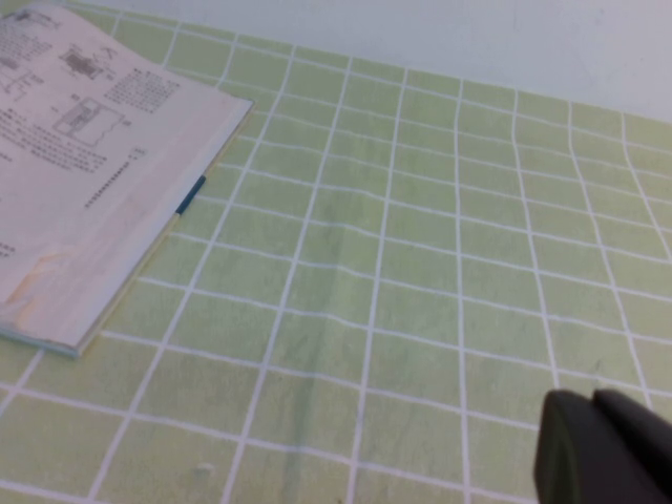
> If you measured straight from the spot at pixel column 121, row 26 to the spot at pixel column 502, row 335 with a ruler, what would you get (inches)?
It's about 15.6 inches.
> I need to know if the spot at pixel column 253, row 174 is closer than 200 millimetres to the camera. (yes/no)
no
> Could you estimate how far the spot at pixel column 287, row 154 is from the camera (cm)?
44.5 centimetres or so.
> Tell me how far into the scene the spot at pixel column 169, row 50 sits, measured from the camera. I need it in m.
0.517 metres.
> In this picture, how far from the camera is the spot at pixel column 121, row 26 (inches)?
Estimated at 20.7 inches.
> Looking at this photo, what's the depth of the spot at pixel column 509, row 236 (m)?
That's 0.419 metres.
